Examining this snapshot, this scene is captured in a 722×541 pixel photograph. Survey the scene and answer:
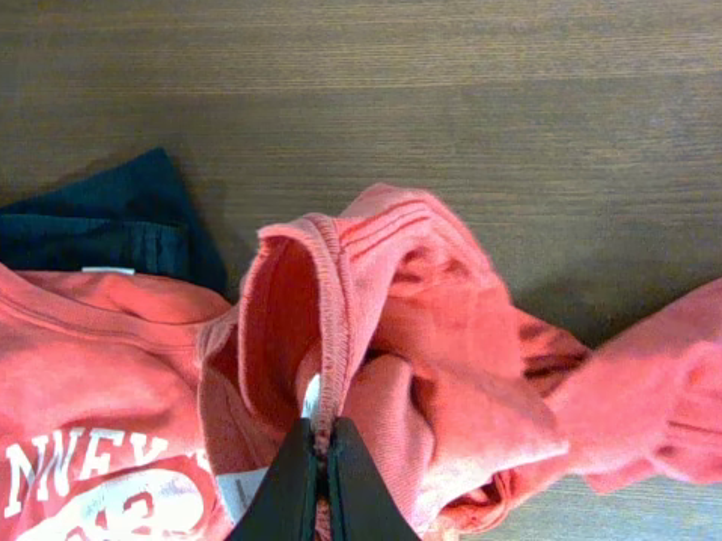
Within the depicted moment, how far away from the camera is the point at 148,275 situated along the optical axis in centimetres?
32.7

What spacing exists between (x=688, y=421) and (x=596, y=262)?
114mm

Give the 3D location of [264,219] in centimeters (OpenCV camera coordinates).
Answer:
(-7.5, -3.9, 37.3)

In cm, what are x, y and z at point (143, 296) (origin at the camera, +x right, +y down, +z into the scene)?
(-14.6, 1.7, 31.9)

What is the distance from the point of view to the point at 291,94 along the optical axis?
37.7cm

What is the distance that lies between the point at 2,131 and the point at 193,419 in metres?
0.307

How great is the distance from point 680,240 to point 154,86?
410 millimetres

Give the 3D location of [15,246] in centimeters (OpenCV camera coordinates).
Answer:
(-25.2, -1.8, 33.8)

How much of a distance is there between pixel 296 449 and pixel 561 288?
31.6 cm

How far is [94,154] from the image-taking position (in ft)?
1.270

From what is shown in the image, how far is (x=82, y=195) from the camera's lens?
0.369 meters

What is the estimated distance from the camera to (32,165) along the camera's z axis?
391mm

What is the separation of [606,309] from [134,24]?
0.427 metres

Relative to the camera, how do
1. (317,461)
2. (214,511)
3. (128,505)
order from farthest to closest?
(214,511), (128,505), (317,461)

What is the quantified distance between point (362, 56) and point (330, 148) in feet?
0.245

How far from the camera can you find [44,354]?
0.275m

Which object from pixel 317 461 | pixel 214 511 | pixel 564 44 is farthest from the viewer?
pixel 564 44

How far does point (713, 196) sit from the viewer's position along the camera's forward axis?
13.78 inches

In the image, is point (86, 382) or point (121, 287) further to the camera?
point (121, 287)

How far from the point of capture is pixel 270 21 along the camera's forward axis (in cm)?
38.1

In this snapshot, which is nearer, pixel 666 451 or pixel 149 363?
pixel 149 363

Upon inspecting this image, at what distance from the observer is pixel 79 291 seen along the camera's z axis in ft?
0.990

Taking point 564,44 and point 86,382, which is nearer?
point 86,382
